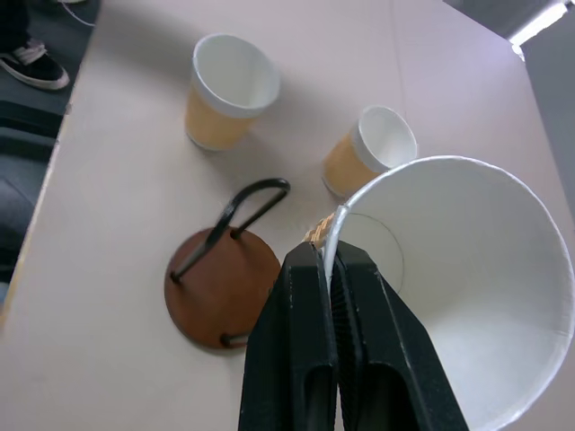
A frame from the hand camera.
What's the grasp width for the cup @ (234, 85)? Roughly is fine.
Answer:
about 7 centimetres
What's the distance from my viewpoint to the cup @ (234, 85)? Roughly is fine.
Answer:
about 32 centimetres
